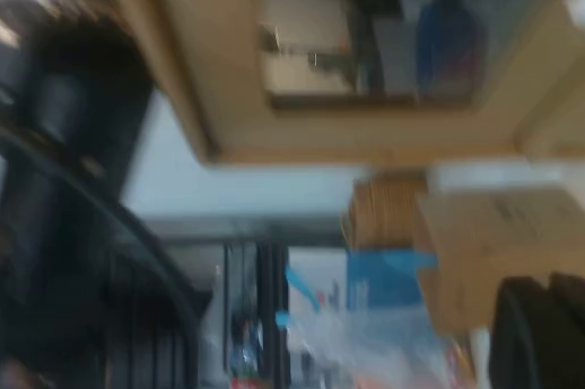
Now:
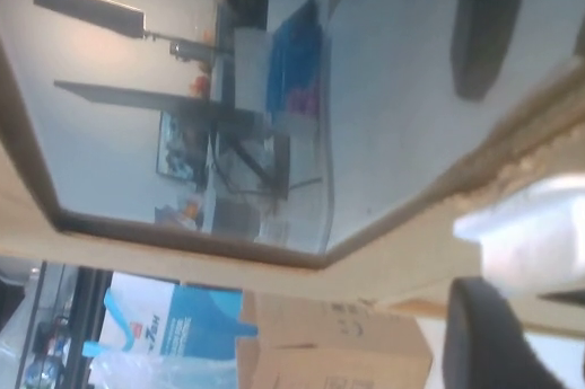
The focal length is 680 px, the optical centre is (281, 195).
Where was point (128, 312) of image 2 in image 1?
[309, 285]
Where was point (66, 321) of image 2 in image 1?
[254, 309]
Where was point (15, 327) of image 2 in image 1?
[211, 319]
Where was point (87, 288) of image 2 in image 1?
[267, 275]
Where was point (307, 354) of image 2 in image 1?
[485, 259]
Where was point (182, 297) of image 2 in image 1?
[356, 263]
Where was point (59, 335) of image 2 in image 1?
[250, 323]
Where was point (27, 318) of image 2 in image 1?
[221, 310]
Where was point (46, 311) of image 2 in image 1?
[236, 302]
